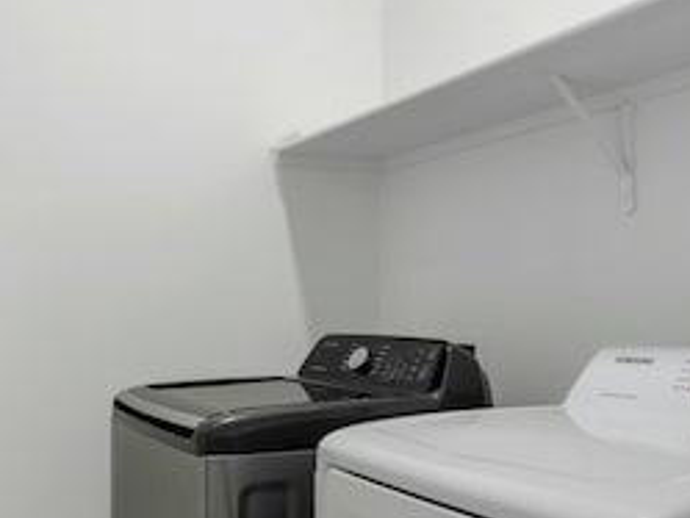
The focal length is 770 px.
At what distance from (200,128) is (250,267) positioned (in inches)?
16.5

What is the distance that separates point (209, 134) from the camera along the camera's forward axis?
86.0 inches

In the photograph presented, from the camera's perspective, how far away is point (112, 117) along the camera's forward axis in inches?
80.4

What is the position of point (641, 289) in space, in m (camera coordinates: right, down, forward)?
(0.59, 0.07, 1.68)

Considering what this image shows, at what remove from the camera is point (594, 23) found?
1.35 m

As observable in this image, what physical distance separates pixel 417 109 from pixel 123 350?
3.20ft

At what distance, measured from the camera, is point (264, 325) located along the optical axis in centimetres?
223

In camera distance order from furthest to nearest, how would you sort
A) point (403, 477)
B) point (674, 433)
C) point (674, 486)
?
point (674, 433) > point (403, 477) > point (674, 486)

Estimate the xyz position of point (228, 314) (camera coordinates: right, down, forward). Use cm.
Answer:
(-35, 16, 217)

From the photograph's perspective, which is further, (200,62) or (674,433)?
(200,62)

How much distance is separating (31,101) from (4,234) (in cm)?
36

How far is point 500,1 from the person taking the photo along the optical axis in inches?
82.9

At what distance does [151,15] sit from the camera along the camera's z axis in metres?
2.12

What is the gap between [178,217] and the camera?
6.95 ft

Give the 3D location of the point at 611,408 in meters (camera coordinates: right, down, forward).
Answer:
(0.43, 0.26, 1.34)

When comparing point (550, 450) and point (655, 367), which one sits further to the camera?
point (655, 367)

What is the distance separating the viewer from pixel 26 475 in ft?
6.06

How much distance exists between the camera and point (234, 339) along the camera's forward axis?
85.6 inches

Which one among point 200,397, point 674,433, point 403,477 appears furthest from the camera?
point 200,397

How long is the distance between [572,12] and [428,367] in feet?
2.97

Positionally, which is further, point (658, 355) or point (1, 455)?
point (1, 455)

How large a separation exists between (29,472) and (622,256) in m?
1.50

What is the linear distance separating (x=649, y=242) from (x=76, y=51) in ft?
4.81
